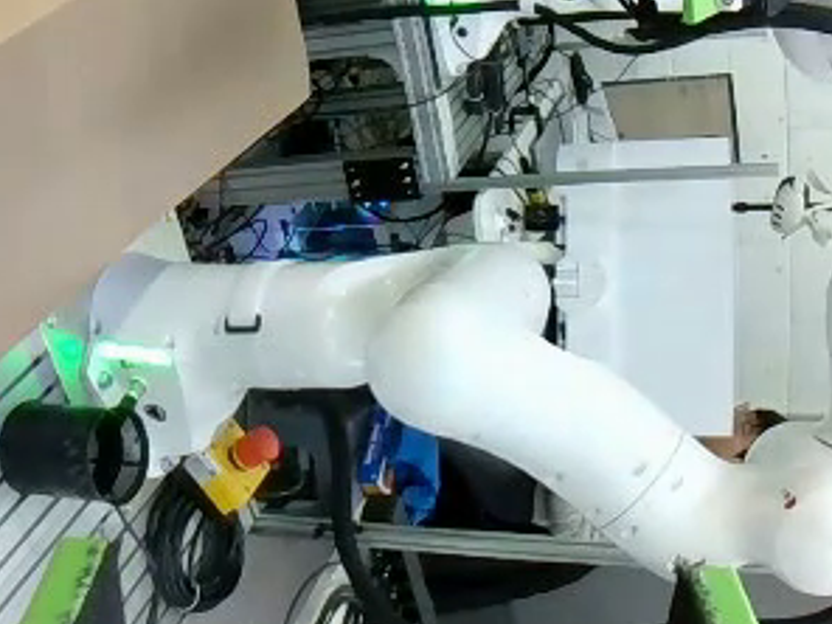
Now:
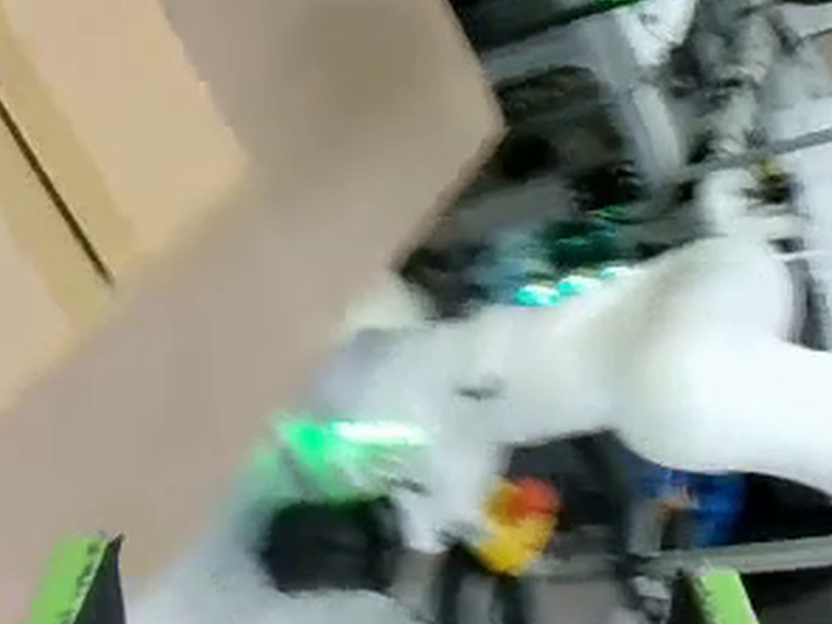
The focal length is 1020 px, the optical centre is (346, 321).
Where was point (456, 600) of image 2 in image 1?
[164, 532]
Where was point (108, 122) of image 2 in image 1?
out of view
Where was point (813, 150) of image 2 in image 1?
[583, 188]
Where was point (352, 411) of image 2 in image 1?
[112, 327]
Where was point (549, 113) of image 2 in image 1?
[342, 102]
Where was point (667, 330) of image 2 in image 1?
[427, 307]
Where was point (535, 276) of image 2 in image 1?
[288, 253]
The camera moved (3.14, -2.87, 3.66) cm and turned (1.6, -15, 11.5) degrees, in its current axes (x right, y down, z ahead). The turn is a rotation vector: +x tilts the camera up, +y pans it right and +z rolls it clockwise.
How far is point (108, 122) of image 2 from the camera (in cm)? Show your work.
In image 1: out of view, so can't triangulate
Estimated depth ≈ 45.8 cm
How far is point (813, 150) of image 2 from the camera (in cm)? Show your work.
In image 1: (583, 188)
Lens distortion: too large to triangulate
Estimated depth ≈ 175.0 cm
